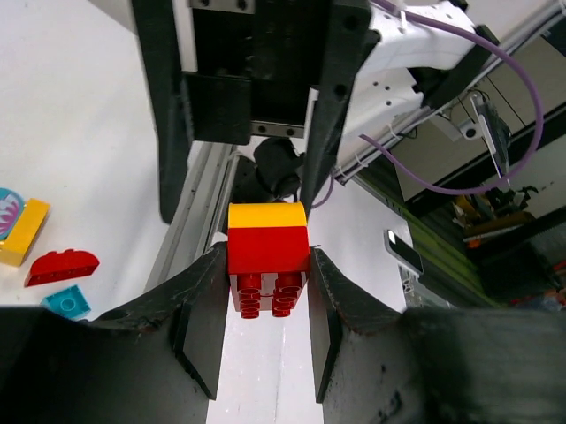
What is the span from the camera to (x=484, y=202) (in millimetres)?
4716

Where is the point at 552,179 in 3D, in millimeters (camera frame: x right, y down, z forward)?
(2999, -396, 3822)

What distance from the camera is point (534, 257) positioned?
12.417 ft

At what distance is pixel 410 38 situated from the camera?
35.0cm

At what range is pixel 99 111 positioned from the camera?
518 millimetres

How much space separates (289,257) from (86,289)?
1.093 feet

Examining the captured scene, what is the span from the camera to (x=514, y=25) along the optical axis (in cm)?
62.0

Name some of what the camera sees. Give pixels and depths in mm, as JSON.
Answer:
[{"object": "red curved lego", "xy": [61, 266], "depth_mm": 345}]

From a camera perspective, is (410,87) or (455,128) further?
(455,128)

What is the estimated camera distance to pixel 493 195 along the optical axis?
458.2cm

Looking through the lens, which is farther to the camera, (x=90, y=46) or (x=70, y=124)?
(x=90, y=46)

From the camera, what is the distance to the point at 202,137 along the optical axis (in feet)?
0.77

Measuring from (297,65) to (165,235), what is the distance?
0.36 m

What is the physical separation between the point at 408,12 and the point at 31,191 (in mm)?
457

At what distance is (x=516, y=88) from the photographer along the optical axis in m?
3.14

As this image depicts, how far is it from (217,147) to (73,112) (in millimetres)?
256

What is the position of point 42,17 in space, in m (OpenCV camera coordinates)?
(-0.378, -0.312, 0.542)

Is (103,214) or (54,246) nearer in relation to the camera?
(54,246)
